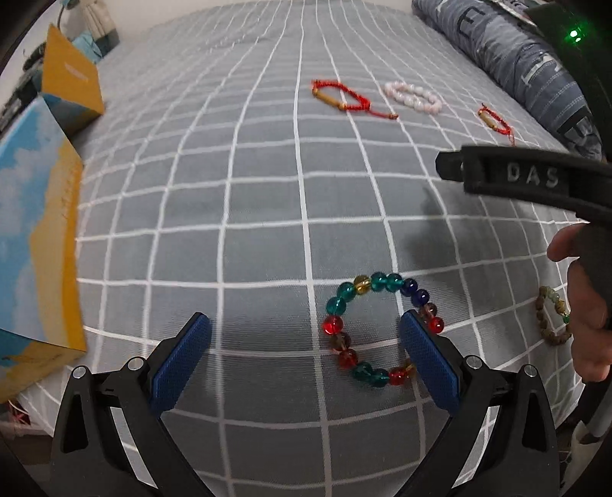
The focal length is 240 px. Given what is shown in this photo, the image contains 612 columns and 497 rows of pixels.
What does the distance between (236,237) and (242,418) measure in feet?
0.332

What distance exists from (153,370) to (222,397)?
0.155ft

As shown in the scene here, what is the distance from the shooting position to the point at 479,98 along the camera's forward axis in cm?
26.7

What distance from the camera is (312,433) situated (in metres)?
0.088

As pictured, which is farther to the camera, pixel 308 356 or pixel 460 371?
pixel 308 356

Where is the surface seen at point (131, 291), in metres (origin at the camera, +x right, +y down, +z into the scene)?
(-0.113, 0.027, 0.122)

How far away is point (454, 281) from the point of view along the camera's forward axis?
126mm

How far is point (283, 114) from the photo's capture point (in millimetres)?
191

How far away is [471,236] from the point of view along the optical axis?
0.459 feet

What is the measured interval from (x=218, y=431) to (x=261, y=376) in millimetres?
40

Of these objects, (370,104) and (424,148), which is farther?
(370,104)

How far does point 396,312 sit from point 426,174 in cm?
11.4

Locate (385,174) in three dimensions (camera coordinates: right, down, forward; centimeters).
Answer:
(5.9, -5.6, 15.9)

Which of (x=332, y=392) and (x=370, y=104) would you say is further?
(x=370, y=104)

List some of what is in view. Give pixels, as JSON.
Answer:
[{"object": "multicolour glass-bead bracelet", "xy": [332, 326]}, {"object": "brown bead bracelet", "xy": [551, 321]}]

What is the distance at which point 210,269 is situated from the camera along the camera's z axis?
0.128m

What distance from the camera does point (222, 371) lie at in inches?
4.06

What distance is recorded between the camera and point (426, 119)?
0.658ft
